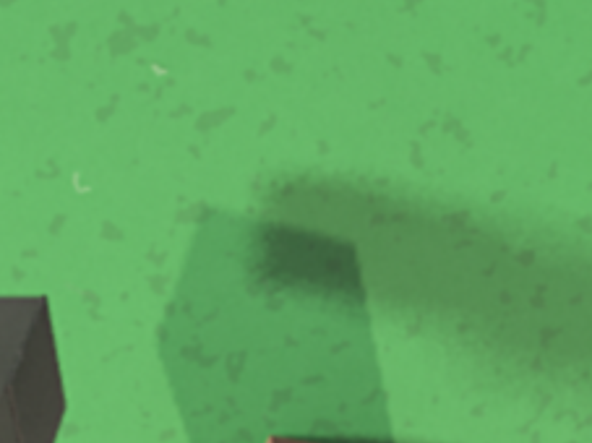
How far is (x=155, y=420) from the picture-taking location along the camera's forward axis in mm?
201

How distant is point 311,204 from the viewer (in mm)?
188

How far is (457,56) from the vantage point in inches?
7.08

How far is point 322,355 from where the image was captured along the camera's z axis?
20.0cm
